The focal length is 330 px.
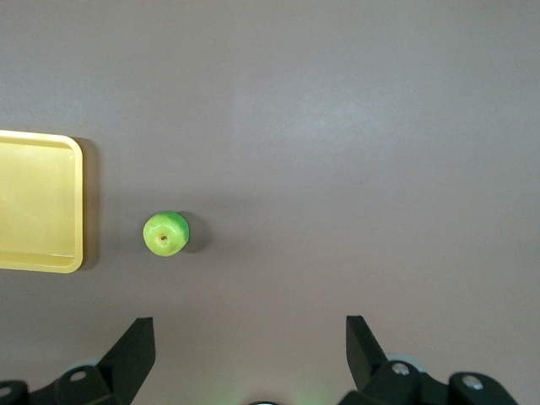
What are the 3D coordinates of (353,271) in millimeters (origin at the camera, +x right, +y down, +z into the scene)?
(165, 136, 655)

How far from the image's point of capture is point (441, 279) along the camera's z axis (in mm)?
657

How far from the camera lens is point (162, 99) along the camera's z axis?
1.985 ft

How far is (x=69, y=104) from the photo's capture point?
607 mm

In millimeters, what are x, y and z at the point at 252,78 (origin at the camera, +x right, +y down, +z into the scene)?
(-35, -229, 598)

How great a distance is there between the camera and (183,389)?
702 mm

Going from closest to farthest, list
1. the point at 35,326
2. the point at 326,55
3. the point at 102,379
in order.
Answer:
the point at 102,379, the point at 326,55, the point at 35,326

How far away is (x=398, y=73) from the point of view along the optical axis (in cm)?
59.5

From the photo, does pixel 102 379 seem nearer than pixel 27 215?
Yes

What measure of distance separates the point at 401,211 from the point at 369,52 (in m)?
0.302

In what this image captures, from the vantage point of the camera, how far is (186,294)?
666 millimetres

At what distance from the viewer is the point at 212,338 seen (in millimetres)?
681

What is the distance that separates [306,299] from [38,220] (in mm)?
558

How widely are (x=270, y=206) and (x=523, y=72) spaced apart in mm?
527

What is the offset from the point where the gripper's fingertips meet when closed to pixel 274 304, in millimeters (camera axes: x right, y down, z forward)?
(16, 146, 504)

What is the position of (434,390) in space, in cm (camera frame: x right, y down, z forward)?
(5.0, 5.8, 10.0)

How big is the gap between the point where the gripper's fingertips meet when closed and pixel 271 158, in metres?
0.480

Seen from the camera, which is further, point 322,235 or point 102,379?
point 322,235

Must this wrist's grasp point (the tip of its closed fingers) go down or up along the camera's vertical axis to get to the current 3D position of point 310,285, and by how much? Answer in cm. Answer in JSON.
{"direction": "down", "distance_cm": 10.6}

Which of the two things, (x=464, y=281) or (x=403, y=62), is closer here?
(x=403, y=62)

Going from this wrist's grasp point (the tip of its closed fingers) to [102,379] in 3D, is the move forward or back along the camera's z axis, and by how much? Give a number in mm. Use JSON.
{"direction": "back", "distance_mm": 59}

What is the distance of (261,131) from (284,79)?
102mm

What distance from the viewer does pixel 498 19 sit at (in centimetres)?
58.0

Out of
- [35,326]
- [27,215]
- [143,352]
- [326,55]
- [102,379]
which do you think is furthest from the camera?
[35,326]

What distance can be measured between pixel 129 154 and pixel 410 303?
63.2 centimetres

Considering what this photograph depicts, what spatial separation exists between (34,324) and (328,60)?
0.797 m

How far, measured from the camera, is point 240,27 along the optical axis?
584 millimetres
